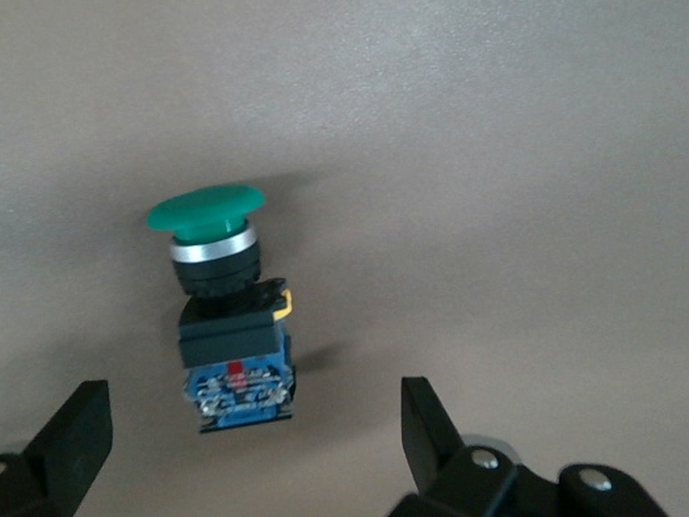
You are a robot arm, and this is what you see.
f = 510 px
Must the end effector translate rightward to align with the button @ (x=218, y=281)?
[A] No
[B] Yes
A

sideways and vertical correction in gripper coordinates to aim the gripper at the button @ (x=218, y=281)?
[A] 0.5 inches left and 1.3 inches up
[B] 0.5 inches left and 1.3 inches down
A

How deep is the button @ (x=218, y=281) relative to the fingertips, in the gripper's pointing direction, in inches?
0.4 inches.

